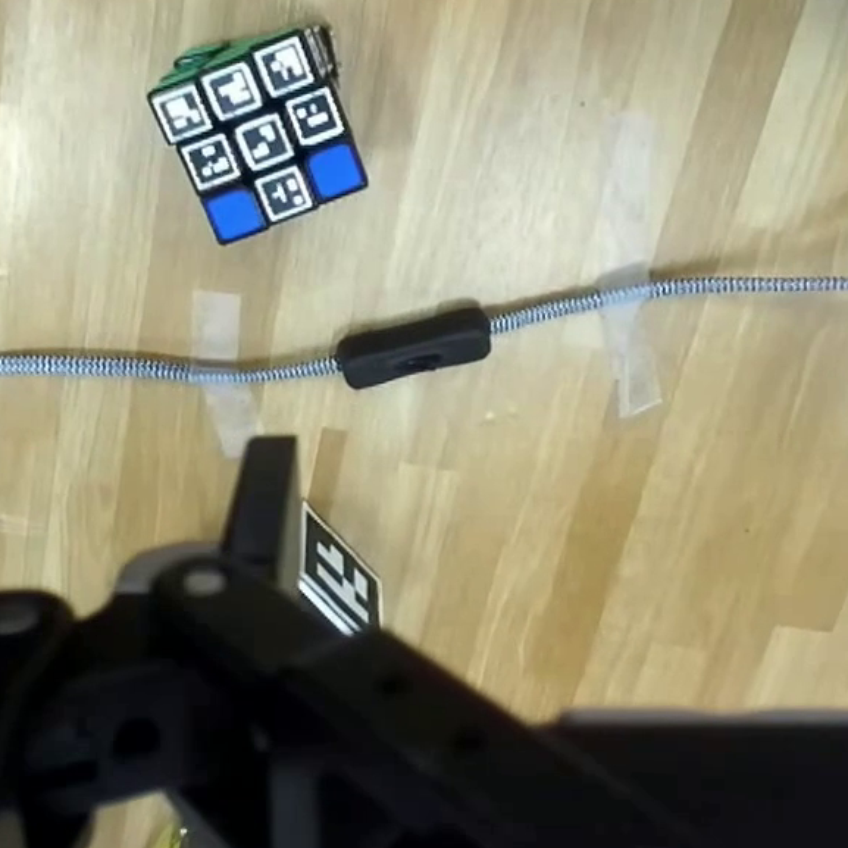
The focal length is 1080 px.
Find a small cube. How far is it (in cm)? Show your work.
Pixel: (249, 108)
Edge pixels: (230, 43), (289, 219)
Size in the image = sqrt((289 - 230)^2 + (219 - 43)^2) = 186 px
True size ≈ 5.8 cm
Distance = focal length * true size / size in the image = 1080 * 5.8 / 186 = 33.7 cm
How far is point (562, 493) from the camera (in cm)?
46.1
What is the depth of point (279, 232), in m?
0.416
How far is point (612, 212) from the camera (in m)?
0.416
